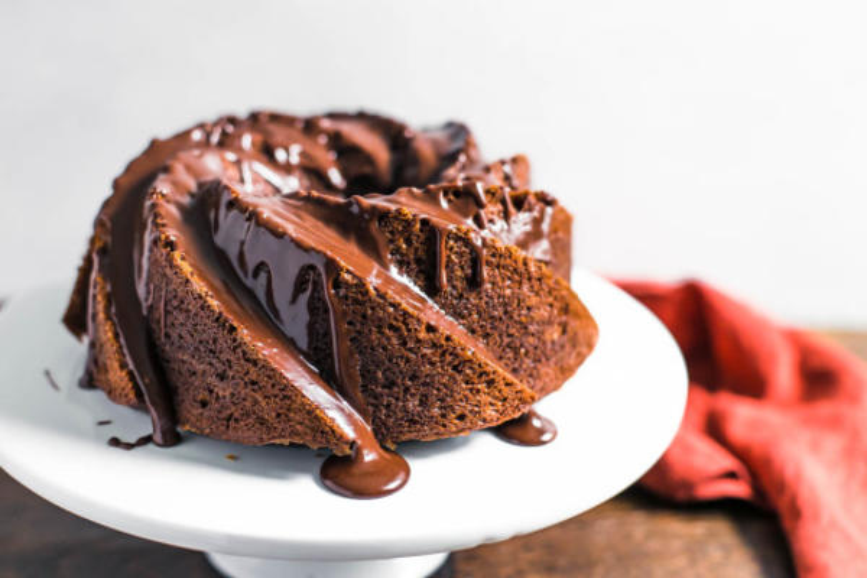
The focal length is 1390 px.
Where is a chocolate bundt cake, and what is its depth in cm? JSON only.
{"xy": [328, 291], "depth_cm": 58.8}
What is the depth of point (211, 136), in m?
0.71
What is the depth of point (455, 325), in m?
0.62
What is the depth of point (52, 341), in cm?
71.4
